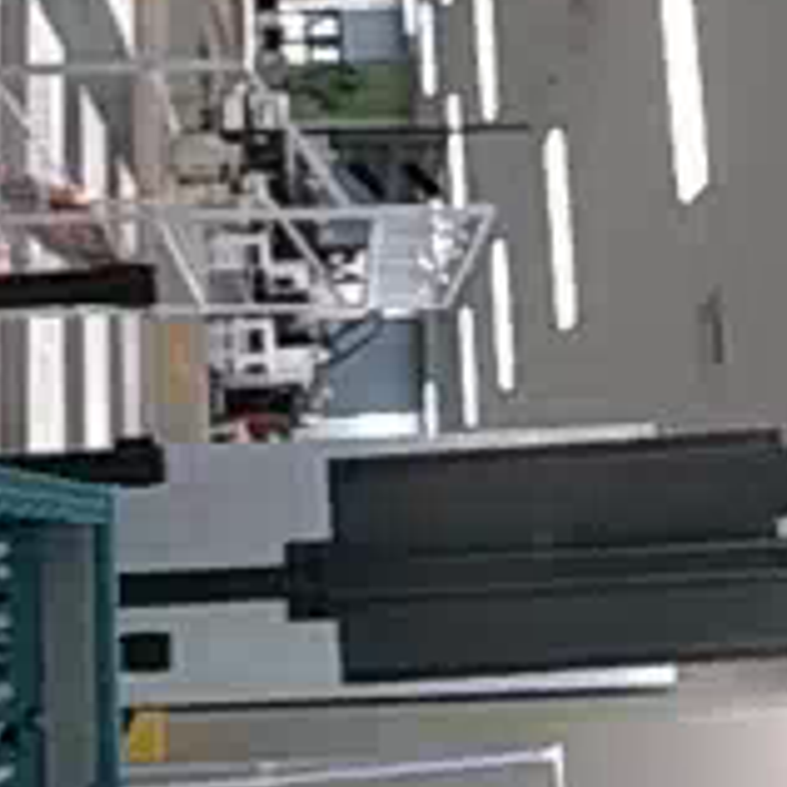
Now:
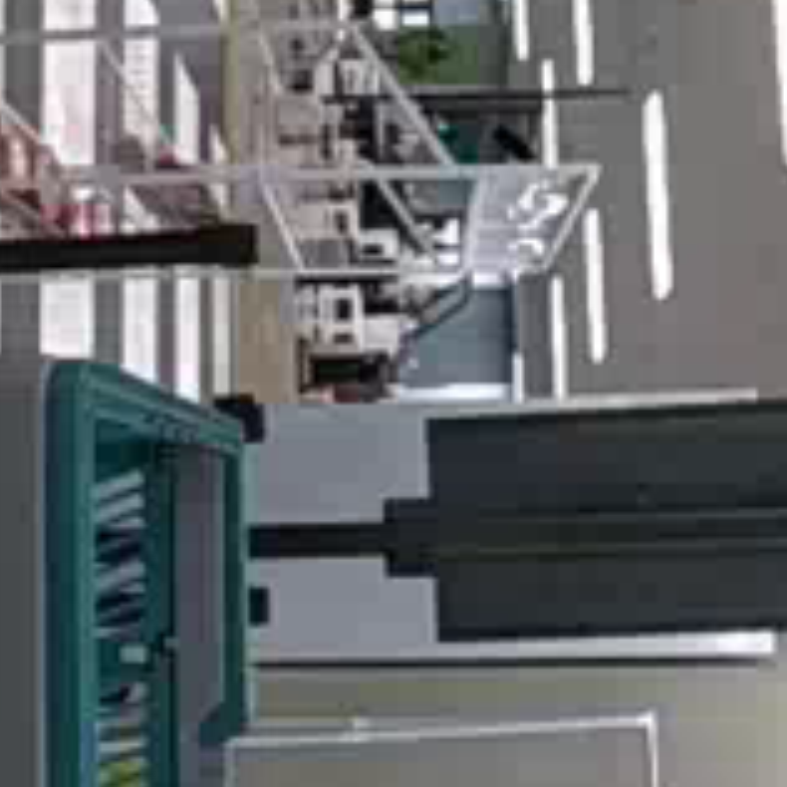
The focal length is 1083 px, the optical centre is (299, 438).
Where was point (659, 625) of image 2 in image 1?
[560, 662]
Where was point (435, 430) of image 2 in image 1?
[336, 470]
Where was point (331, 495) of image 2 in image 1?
[235, 537]
